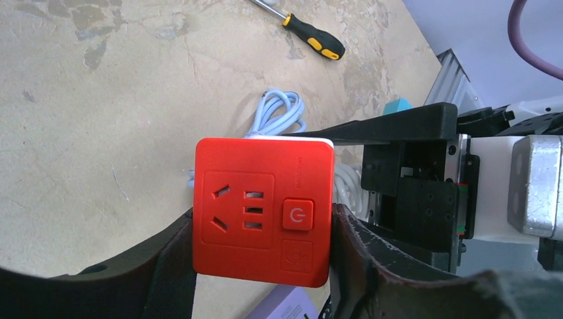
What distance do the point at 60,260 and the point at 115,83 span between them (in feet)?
0.527

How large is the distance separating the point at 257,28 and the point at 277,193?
0.326 meters

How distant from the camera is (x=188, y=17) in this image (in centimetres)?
32.3

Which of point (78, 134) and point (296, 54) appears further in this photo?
point (296, 54)

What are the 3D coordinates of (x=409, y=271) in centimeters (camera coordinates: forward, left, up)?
(7.9, -3.5, -3.1)

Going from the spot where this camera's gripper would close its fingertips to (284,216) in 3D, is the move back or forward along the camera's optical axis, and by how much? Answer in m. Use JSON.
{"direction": "back", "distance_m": 0.038}

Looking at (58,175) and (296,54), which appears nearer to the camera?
(58,175)

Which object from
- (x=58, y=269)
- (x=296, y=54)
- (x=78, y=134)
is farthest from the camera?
(x=296, y=54)

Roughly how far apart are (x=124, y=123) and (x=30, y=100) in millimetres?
69

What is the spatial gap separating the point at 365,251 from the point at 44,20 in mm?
322

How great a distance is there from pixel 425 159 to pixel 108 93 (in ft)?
0.916

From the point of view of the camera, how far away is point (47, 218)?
22.5cm

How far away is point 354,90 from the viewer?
46.2 centimetres

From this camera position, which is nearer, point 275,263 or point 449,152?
point 275,263

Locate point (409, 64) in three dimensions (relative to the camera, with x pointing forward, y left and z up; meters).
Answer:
(0.572, -0.249, 0.196)

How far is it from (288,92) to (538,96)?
0.634 m

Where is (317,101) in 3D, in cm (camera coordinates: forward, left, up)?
(41.2, -4.5, 8.7)

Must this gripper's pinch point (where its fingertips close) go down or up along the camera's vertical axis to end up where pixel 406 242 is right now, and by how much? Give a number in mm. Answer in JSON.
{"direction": "down", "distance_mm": 27}

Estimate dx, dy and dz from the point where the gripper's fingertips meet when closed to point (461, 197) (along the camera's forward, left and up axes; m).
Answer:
(0.013, -0.108, 0.004)

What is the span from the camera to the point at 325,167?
11.1 centimetres

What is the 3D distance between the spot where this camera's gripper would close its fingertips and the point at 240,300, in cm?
19.7

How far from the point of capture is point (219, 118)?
12.70 inches

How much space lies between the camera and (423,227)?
180 mm

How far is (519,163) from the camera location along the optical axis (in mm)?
125

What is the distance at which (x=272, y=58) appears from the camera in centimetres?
38.0

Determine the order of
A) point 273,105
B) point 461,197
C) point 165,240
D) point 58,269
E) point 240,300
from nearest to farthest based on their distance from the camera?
point 165,240 → point 461,197 → point 58,269 → point 240,300 → point 273,105

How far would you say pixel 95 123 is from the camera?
25.5 cm
